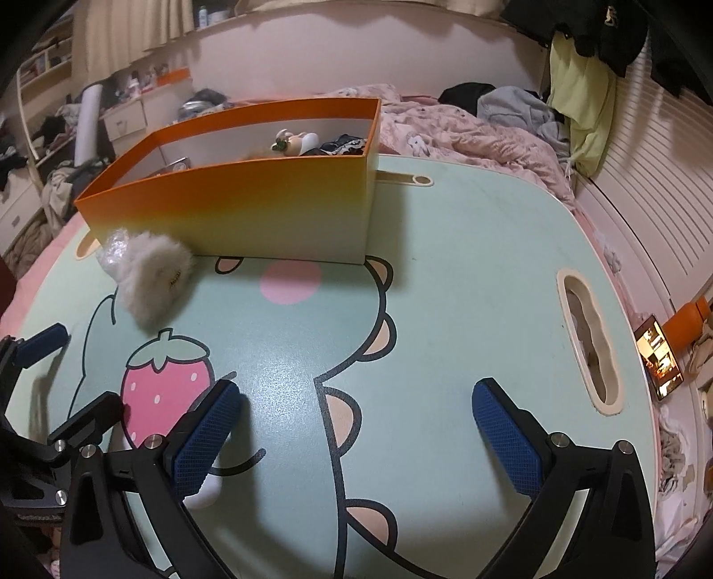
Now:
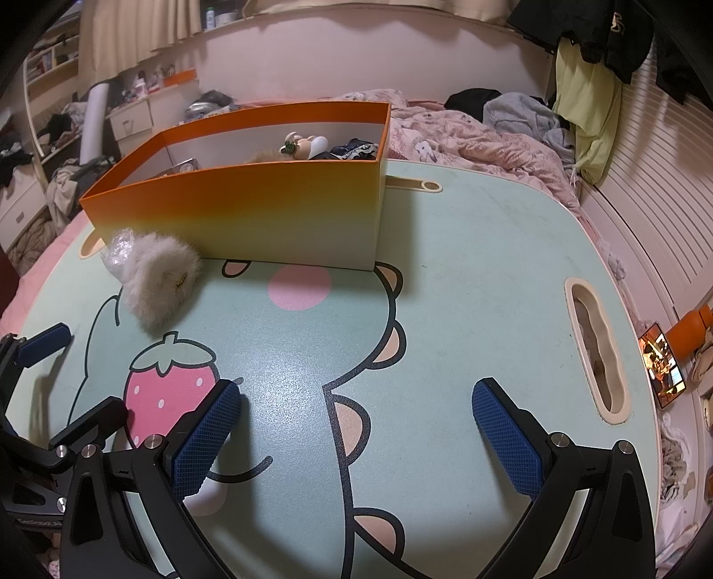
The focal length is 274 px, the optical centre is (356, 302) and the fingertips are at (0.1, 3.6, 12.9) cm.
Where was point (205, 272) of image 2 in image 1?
[198, 269]
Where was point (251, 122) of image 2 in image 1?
[243, 120]
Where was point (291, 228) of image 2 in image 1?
[279, 223]
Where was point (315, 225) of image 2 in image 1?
[303, 219]
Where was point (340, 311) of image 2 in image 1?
[331, 304]
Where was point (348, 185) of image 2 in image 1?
[337, 181]
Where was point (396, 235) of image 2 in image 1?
[387, 228]
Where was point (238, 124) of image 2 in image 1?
[230, 122]
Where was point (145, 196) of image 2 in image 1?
[139, 195]
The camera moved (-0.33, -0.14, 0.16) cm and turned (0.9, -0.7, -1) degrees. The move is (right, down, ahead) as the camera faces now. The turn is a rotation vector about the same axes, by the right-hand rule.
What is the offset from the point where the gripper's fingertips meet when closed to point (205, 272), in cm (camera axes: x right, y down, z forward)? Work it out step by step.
In image 1: (198, 269)
Lens distortion: too large to triangulate
Estimated depth: about 16.0 cm
Right of the camera: about -9.9 cm
Down from the camera: about -2.0 cm
Offset = (right, down, depth) - fingertips = (-9.9, -2.0, 16.0) - (0.1, 3.6, 12.9) = (-10.0, -5.6, 3.1) cm
Is that point where the fingertips would close? no
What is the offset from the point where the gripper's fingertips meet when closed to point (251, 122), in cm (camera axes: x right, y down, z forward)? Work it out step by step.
In image 1: (243, 120)
Lens distortion: too large to triangulate
Estimated depth: about 19.6 cm
Right of the camera: about -9.6 cm
Down from the camera: about -16.3 cm
Offset = (right, down, depth) - fingertips = (-9.6, -16.3, 19.6) - (0.1, 3.6, 12.9) = (-9.7, -19.9, 6.7) cm
Is that point where the fingertips would close? no
